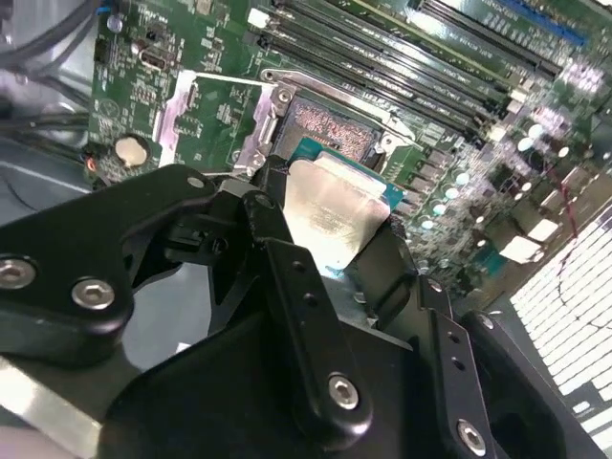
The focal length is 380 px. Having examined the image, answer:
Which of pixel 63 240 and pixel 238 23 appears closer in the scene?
pixel 63 240

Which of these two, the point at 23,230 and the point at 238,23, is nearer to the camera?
the point at 23,230

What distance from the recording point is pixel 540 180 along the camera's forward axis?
25.3cm

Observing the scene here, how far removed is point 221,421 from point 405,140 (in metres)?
0.215

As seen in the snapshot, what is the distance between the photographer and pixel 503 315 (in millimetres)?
270

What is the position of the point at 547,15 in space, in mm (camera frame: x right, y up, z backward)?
(118, 103, -181)

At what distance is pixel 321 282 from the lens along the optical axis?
3.35 inches

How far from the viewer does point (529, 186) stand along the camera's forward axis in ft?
0.803

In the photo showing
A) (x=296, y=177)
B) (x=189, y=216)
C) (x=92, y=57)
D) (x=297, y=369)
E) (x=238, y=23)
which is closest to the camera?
(x=297, y=369)

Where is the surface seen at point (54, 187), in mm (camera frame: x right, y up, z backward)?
(-168, 27, -253)

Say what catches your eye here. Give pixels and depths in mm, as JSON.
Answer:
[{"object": "cpu", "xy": [335, 215], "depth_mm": 146}]

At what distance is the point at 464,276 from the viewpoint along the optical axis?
298 mm

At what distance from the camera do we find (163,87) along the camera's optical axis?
0.742 ft

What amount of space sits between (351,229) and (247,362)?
3.54 inches

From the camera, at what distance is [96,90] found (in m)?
0.228

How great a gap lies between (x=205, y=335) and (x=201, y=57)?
0.521ft

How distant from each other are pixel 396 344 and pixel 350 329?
0.013 m

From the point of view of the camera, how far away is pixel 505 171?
0.249 metres
